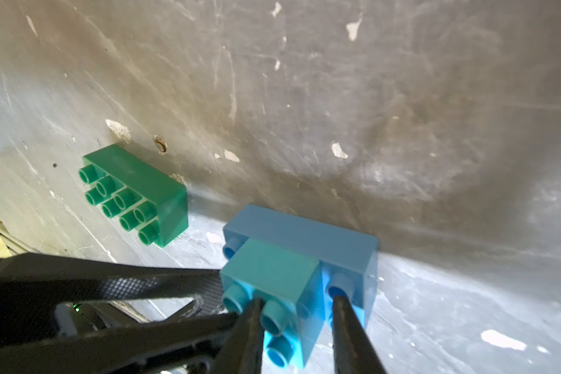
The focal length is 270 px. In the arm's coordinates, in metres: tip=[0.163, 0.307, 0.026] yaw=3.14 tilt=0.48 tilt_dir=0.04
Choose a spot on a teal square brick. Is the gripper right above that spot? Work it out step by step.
Teal square brick: at (266, 271)
Where the gripper would land: (294, 312)
Gap right in the picture: about -0.010 m
Gap up in the picture: about 0.015 m
Picture right, in the arm's axes = (cos(yaw), sin(yaw)) = (cos(3.14), sin(3.14)) = (-1.000, 0.002)
Picture up, in the arm's axes = (-sin(yaw), cos(yaw)) = (-0.002, -1.000)
Move = gap right * picture right + gap up * picture up = -0.010 * (-1.000, 0.002) + 0.015 * (-0.002, -1.000) = (0.010, -0.015) m
Target = tip + move = (0.163, 0.307) + (0.010, -0.015) = (0.173, 0.292) m
Distance to move = sqrt(0.010^2 + (-0.015)^2) = 0.018 m
Lined up (within 0.02 m)? 0.018 < 0.02, so yes
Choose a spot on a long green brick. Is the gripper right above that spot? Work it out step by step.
Long green brick: at (134, 192)
Where the gripper would land: (294, 312)
Gap right in the picture: about -0.098 m
Gap up in the picture: about 0.009 m
Picture right, in the arm's axes = (cos(yaw), sin(yaw)) = (cos(3.14), sin(3.14)) = (-1.000, 0.002)
Picture up, in the arm's axes = (-sin(yaw), cos(yaw)) = (-0.002, -1.000)
Move = gap right * picture right + gap up * picture up = -0.098 * (-1.000, 0.002) + 0.009 * (-0.002, -1.000) = (0.098, -0.009) m
Target = tip + move = (0.163, 0.307) + (0.098, -0.009) = (0.261, 0.298) m
Distance to move = sqrt(0.098^2 + (-0.009)^2) = 0.098 m
Lined up (within 0.02 m)? 0.098 >= 0.02, so no
